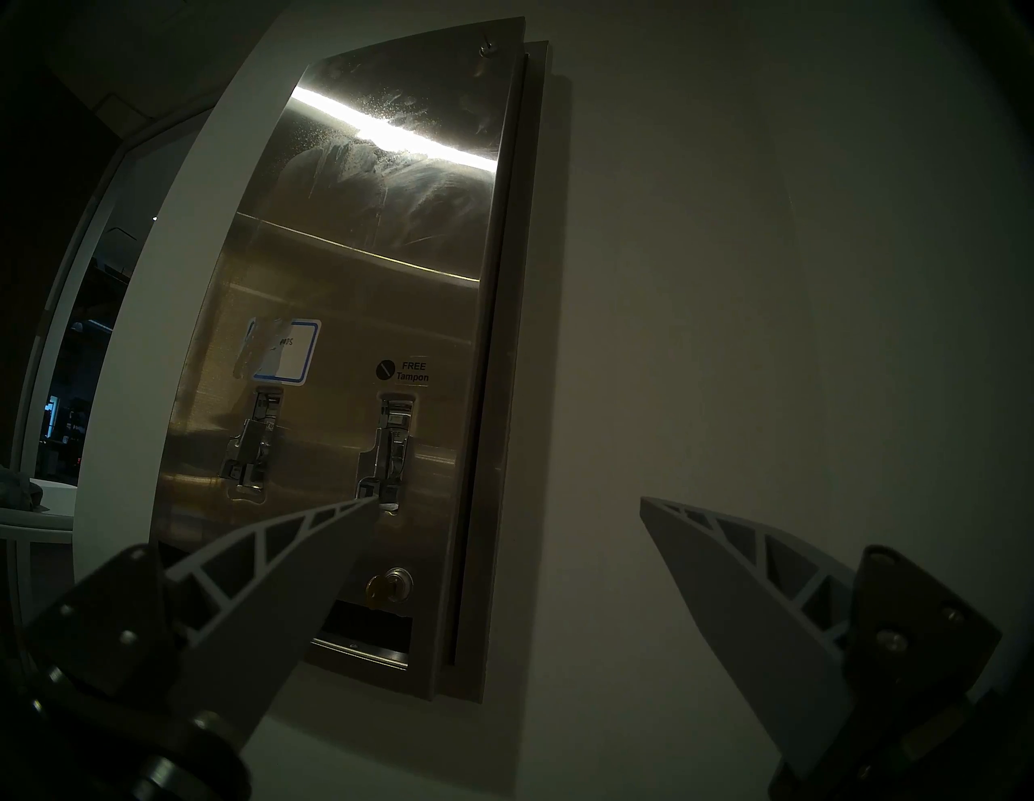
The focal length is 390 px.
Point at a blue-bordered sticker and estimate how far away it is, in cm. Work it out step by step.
Position in the image: (285, 363)
Opposite edges: (277, 382), (299, 319)
Size in pixels = √((299 - 277)² + (382 - 319)²) = 67 px
Actual size ≈ 5.8 cm
Depth = focal length × actual size / size in pixels = 390 × 5.8 / 67 = 33.8 cm
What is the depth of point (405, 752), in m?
0.256
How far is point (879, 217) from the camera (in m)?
0.309
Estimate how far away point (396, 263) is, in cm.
32.4
